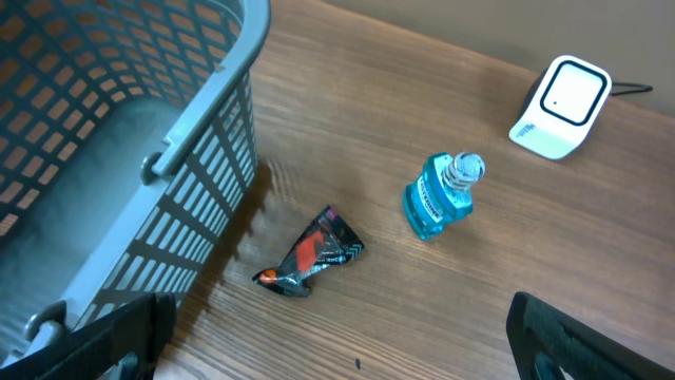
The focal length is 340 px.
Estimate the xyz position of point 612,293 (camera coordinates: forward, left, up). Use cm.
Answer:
(47.0, -38.1, -14.4)

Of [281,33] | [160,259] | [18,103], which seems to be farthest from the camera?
[281,33]

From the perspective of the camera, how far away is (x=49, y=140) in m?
0.417

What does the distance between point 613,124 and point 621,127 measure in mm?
14

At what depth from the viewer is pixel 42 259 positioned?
0.419 metres

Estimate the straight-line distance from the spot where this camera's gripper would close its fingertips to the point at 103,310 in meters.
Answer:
0.215

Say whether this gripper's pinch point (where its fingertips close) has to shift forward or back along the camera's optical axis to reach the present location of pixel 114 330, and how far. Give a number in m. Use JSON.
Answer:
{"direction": "back", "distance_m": 0.021}

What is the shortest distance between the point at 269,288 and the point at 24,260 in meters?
0.303

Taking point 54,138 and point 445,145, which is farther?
point 445,145

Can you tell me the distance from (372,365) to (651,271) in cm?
42.2

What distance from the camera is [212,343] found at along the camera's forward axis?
0.421 meters

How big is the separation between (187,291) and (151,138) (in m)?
0.226

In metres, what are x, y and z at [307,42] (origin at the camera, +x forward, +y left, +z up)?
(0.590, 0.053, 0.256)

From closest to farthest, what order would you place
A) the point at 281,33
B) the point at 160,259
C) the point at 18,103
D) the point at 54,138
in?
1. the point at 160,259
2. the point at 18,103
3. the point at 54,138
4. the point at 281,33

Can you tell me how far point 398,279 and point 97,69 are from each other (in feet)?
1.555

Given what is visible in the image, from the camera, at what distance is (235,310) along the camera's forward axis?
0.436 metres

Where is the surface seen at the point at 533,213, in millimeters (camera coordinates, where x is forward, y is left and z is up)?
(504, -289, -34)

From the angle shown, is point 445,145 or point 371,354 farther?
point 445,145

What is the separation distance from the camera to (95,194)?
0.449m

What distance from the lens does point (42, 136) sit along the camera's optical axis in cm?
40.7

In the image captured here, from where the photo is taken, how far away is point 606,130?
0.562 m

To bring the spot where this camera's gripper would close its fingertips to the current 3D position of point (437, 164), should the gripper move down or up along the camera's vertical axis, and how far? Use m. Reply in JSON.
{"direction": "up", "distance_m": 0.063}

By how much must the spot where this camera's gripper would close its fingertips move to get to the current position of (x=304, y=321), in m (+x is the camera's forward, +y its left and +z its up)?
(0.341, 0.042, -0.133)

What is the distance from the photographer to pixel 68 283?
41.2 cm

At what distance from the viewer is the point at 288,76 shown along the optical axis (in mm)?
563

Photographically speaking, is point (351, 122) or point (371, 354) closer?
point (371, 354)

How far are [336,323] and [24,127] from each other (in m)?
0.434
